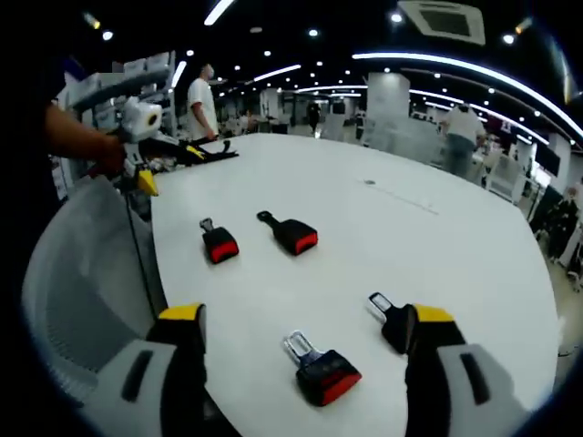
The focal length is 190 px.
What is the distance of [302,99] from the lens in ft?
18.382

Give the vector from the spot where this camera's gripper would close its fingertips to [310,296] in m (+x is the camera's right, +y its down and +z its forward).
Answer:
(0.012, 0.036, 0.116)

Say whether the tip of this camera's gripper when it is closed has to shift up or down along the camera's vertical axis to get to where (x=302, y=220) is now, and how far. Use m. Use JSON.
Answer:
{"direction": "up", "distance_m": 0.066}

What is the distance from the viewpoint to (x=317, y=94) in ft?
17.877

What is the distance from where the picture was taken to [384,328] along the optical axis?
0.180 m

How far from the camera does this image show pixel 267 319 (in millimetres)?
211

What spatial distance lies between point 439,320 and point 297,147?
1112 millimetres

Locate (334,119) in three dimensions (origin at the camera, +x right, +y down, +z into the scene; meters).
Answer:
(0.386, -1.090, 1.800)

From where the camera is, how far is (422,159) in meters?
1.079

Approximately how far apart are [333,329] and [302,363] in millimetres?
65

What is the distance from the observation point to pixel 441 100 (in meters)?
3.644

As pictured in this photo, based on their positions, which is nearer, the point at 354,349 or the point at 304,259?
the point at 354,349

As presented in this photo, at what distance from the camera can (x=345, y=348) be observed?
6.94 inches

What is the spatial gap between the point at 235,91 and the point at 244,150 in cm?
611.0

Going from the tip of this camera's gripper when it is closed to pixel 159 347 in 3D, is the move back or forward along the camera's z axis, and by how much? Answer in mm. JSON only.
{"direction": "back", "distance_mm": 72}

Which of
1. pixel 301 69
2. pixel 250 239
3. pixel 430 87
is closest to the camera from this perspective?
pixel 250 239

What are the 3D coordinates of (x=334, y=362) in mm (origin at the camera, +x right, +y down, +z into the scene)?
(33, 127, 138)

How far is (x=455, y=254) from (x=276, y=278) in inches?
13.77

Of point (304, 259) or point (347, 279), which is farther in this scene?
point (304, 259)

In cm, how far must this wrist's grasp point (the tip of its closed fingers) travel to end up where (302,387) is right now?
9.6

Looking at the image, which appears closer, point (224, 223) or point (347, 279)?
point (347, 279)

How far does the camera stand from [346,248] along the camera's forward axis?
32.3 centimetres

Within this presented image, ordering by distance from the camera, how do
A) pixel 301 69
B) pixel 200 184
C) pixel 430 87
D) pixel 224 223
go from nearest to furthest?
1. pixel 224 223
2. pixel 200 184
3. pixel 430 87
4. pixel 301 69

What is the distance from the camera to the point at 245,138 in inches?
62.19

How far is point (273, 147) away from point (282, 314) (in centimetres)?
108.2

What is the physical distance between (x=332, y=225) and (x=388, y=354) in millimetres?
264

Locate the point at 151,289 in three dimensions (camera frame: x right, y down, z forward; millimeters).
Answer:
(-244, 112, 237)
